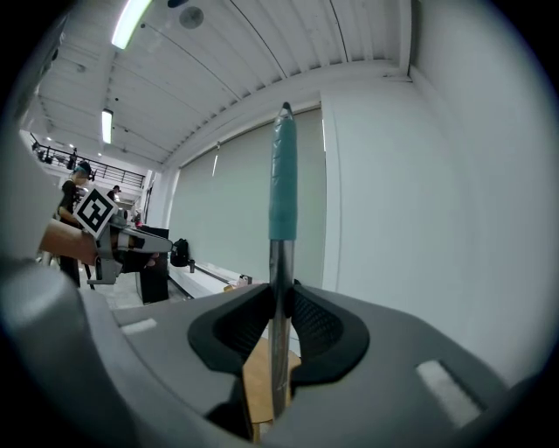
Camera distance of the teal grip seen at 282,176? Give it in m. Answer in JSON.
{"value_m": 0.092}

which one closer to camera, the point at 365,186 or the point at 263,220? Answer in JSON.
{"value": "point at 365,186"}

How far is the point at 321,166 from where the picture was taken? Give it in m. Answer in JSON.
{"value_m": 1.131}

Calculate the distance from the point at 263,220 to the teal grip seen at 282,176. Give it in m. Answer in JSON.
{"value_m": 1.251}

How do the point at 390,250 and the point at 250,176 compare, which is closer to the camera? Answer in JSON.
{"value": "point at 390,250"}

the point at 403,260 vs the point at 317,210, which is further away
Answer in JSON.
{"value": "point at 317,210"}

